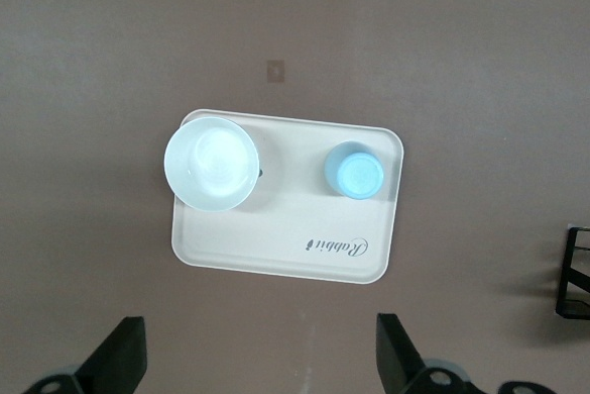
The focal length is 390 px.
Prompt: What's the distance from the claw tips to the white bowl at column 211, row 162? Give it in millimeters.
Response: 380

Prompt: How much distance separates the camera from the light blue cup? Give it in millimeters.
Response: 450

Prompt: How far do I shift left or right to line up with the light blue cup? Give it in millimeters.
Response: right: 88

Prompt: What is the up/down distance the TCP must travel in the tool frame to align with the light blue cup? Give it in millimeters.
Response: up: 37

